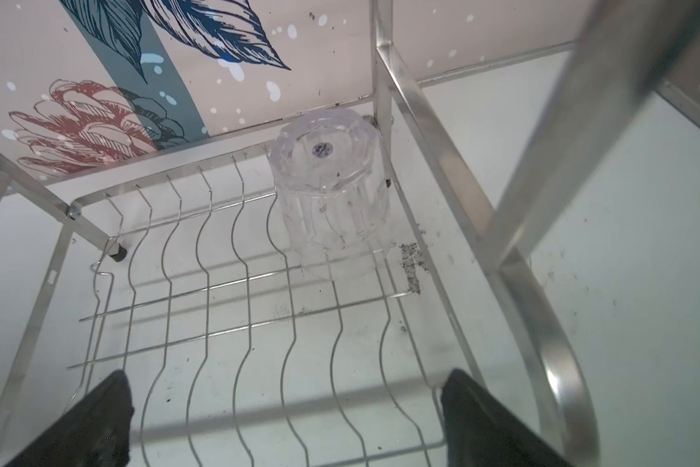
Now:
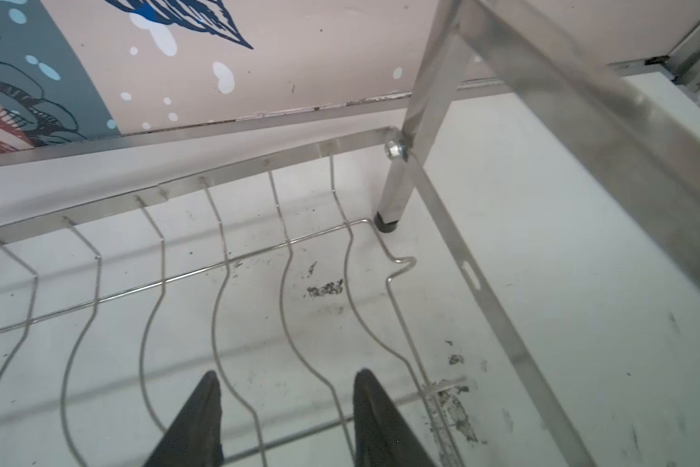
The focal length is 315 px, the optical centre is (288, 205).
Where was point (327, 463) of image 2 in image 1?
[342, 285]
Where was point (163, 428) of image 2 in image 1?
[250, 275]
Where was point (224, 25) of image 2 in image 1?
[272, 58]
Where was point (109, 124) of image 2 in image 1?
[203, 130]
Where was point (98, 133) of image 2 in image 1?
[195, 137]
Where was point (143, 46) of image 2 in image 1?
[224, 77]
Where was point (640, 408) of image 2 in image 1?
[537, 248]
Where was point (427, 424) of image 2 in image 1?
[401, 263]
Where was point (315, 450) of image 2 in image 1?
[334, 280]
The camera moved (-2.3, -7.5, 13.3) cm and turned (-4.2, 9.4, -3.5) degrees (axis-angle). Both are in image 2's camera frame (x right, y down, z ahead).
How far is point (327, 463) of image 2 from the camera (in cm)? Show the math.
Match in image 1: (342, 285)
Lens distortion: small, but non-square pixels can throw off triangulation
Estimated depth ≈ 16.1 cm
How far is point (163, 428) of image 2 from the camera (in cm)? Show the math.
Match in image 1: (250, 275)
Lens distortion: small, but non-square pixels can throw off triangulation
Estimated depth ≈ 17.1 cm
